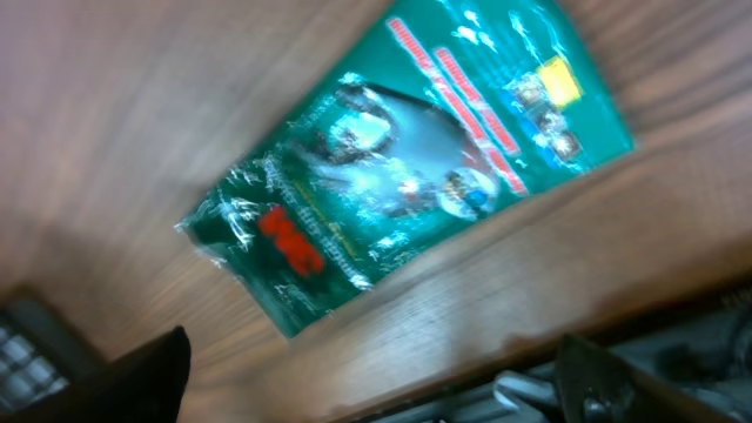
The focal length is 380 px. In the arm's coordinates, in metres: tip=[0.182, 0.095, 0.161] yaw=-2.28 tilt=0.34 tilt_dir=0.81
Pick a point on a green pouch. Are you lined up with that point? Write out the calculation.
Green pouch: pixel (458, 116)
Going straight down, the gripper lands at: (462, 169)
Error right in the picture ~ -0.005 m
Error up in the picture ~ 0.032 m
Picture right, in the arm's axes = (cos(yaw), sin(yaw)) = (cos(-2.28), sin(-2.28)) = (-0.651, -0.759)
Picture up, in the arm's axes = (-sin(yaw), cos(yaw)) = (0.759, -0.651)
Move = error right * picture right + error up * picture up = -0.005 * (-0.651, -0.759) + 0.032 * (0.759, -0.651) = (0.028, -0.017) m
New position = tip + move = (0.182, 0.095) + (0.028, -0.017) = (0.210, 0.078) m
Distance to move = sqrt(0.028**2 + (-0.017)**2) = 0.033 m
Lined up (within 0.02 m)? 0.033 >= 0.02, so no
